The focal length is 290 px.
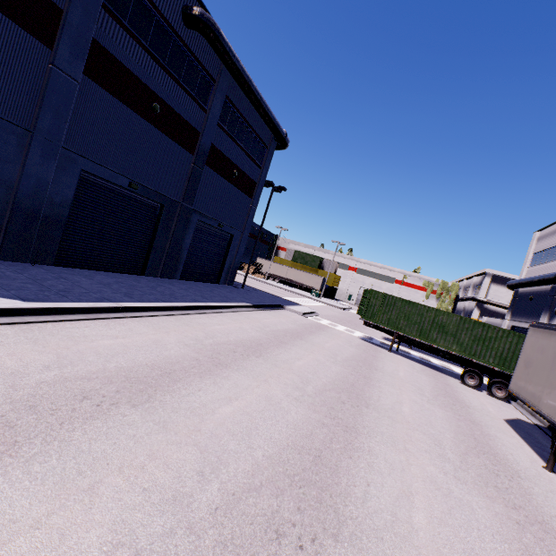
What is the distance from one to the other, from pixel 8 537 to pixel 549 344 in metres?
13.2

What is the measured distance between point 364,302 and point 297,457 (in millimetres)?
16201

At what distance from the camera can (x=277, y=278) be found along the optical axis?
5632 centimetres

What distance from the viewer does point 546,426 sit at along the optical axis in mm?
12029

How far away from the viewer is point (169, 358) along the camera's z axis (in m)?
7.52

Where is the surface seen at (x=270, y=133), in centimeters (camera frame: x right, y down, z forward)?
(-61, -1254, 2495)

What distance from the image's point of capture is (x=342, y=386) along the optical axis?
9494 mm

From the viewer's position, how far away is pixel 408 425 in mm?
7970

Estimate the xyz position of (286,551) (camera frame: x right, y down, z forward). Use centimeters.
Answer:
(10, 318, 334)

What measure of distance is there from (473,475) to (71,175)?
16.8 metres

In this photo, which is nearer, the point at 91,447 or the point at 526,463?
the point at 91,447

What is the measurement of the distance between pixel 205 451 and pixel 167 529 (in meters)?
1.37

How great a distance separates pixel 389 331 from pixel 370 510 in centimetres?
1587

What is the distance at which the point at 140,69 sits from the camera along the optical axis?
13451mm

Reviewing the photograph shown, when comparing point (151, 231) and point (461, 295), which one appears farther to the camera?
point (461, 295)

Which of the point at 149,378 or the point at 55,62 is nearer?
the point at 149,378

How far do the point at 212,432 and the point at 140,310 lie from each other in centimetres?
687

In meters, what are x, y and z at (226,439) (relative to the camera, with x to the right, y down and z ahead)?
(-0.90, 2.81, 5.00)

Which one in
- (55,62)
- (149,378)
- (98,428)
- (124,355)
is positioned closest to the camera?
(98,428)

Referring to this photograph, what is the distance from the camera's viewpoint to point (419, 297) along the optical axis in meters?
63.9

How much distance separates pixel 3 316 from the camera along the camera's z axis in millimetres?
6829

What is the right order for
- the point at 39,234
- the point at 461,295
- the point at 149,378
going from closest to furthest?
the point at 149,378 → the point at 39,234 → the point at 461,295

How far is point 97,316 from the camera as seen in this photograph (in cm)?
871
